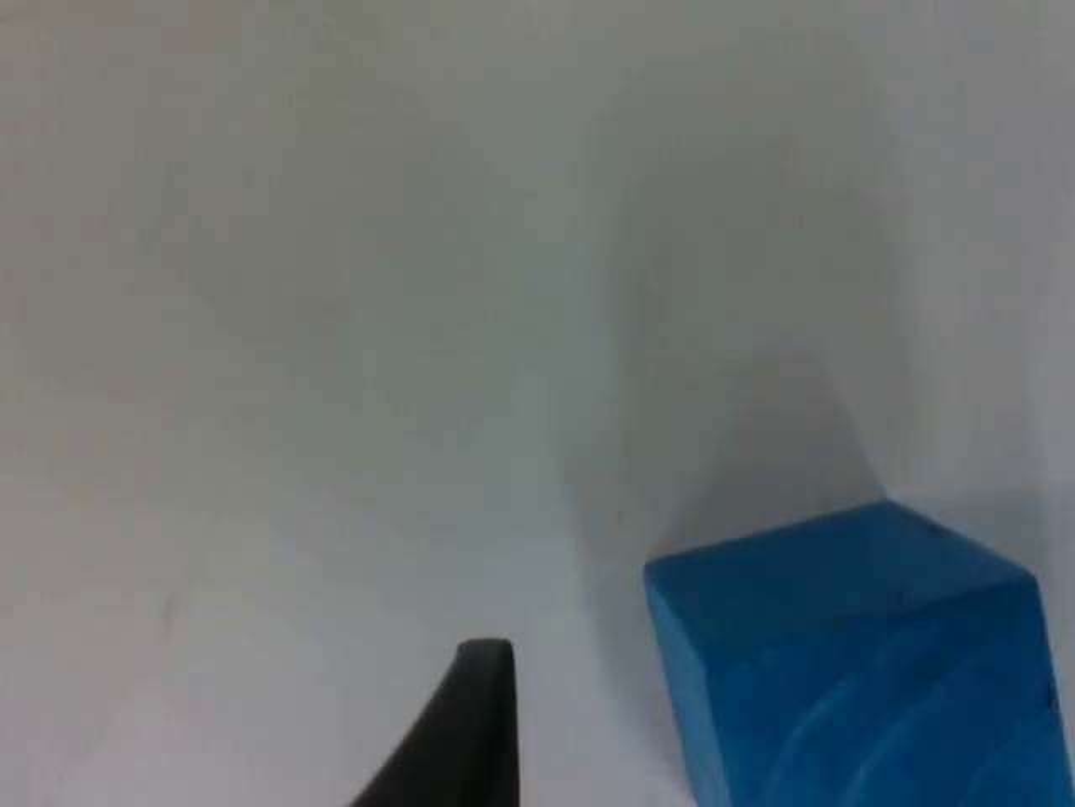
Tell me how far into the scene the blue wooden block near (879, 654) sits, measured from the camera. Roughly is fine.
15cm
